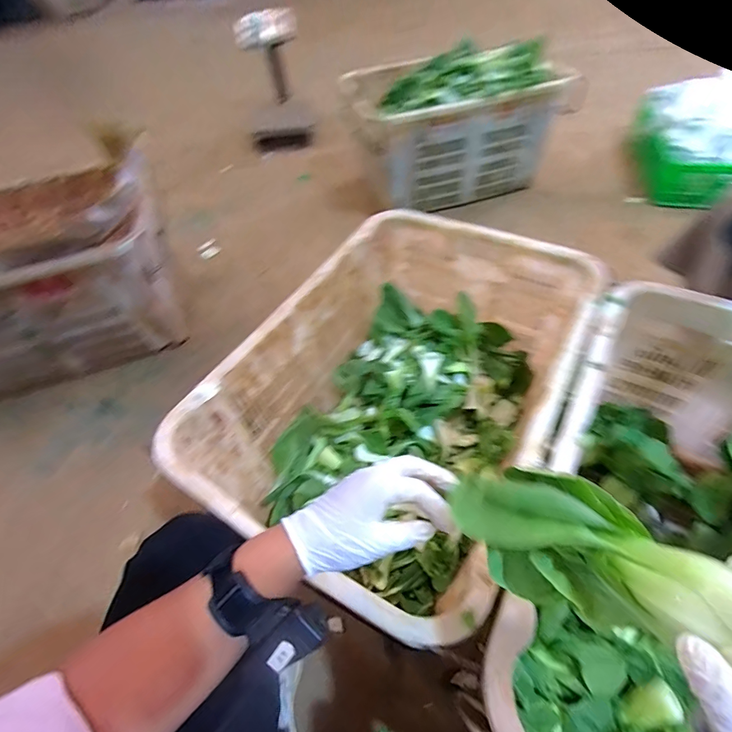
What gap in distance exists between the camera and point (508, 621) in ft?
1.257

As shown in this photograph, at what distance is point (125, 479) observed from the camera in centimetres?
86.2

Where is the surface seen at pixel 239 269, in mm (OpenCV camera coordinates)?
(-424, -324, 1332)

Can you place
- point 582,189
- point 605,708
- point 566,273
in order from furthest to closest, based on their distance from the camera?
point 582,189 > point 566,273 > point 605,708

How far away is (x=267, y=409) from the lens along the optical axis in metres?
0.735

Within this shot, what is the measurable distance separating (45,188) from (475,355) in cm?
116.4

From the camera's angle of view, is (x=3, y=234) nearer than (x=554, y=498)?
No

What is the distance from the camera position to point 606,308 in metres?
0.627

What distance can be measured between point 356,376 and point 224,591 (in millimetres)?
620

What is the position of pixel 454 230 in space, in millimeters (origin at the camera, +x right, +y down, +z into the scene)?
(175, -269, 789)

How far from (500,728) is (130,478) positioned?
0.819 meters

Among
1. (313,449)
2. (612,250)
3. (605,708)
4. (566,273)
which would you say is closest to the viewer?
(605,708)

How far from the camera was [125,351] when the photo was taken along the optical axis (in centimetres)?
107.3

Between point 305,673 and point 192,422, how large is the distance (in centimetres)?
44.9

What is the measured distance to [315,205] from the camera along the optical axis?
177.4cm

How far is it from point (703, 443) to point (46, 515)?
132.2cm

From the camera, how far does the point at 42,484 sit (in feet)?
2.819

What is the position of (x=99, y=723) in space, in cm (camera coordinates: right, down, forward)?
(-18.1, 24.2, 27.0)

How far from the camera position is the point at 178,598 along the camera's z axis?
0.312 m

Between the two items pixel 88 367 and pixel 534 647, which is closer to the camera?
pixel 534 647

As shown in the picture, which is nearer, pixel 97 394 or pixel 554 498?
pixel 554 498

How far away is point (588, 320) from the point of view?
0.609m

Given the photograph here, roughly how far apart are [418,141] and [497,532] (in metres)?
1.255
